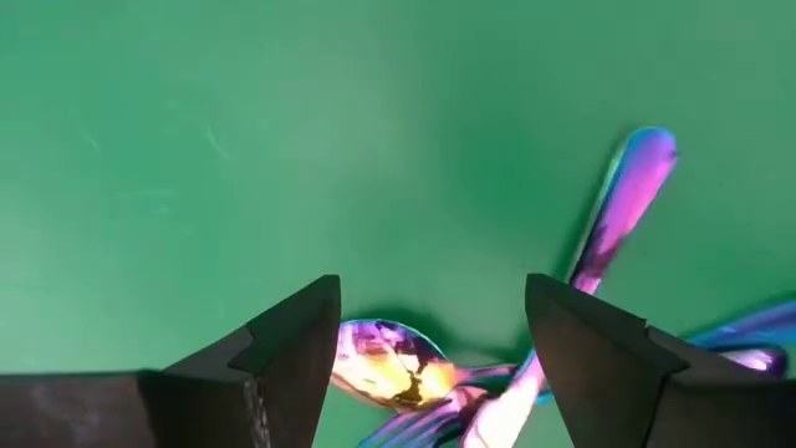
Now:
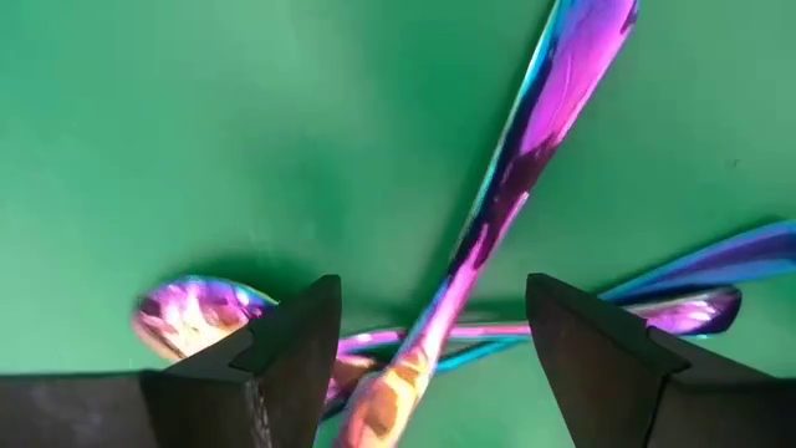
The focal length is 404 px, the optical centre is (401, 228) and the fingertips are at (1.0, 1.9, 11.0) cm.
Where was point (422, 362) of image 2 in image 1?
[524, 395]
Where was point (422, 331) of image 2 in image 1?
[526, 369]
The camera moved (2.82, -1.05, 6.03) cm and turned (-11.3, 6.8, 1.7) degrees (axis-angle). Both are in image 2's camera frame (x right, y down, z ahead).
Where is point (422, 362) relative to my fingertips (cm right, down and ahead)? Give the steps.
Same point in image 1: (524, 395)
Lens distortion: small
With the camera's turn undone = (524, 395) rotated by (11.3, -6.8, -1.7) degrees = (471, 302)
Disparity in y = 302 - 362 = -60 px
Pixels from centre = 302 - 228 = 74 px
Depth = (focal length * move down - pixels from centre * move ahead) / disparity = (404 * (-1.05) - 74 * 6.03) / (-60) = (-424.2 - 446.22) / (-60) = -870.42 / (-60) = 14.5 cm
Right of the camera = (x - centre x) * depth / focal length = (422 - 401) * 14.5 / 404 = 0.8 cm
Down from the camera = (y - centre y) * depth / focal length = (362 - 228) * 14.5 / 404 = 4.8 cm
From the fingertips = (right, down, depth) - fingertips = (0.8, 4.8, 14.5) - (1.0, 1.9, 11.0) = (-0.2, 2.9, 3.5) cm
Between the fingers? no
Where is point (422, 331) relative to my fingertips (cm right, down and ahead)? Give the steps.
Same point in image 1: (526, 369)
Lens distortion: small
With the camera's turn undone = (526, 369) rotated by (11.3, -6.8, -1.7) degrees = (473, 279)
Disparity in y = 279 - 331 = -52 px
Pixels from centre = 279 - 228 = 51 px
Depth = (focal length * move down - pixels from centre * move ahead) / disparity = (404 * (-1.05) - 51 * 6.03) / (-52) = (-424.2 - 307.53) / (-52) = -731.73 / (-52) = 14.1 cm
Right of the camera = (x - centre x) * depth / focal length = (422 - 401) * 14.1 / 404 = 0.7 cm
Down from the camera = (y - centre y) * depth / focal length = (331 - 228) * 14.1 / 404 = 3.6 cm
From the fingertips = (right, down, depth) - fingertips = (0.7, 3.6, 14.1) - (1.0, 1.9, 11.0) = (-0.3, 1.7, 3.1) cm
Between the fingers? no
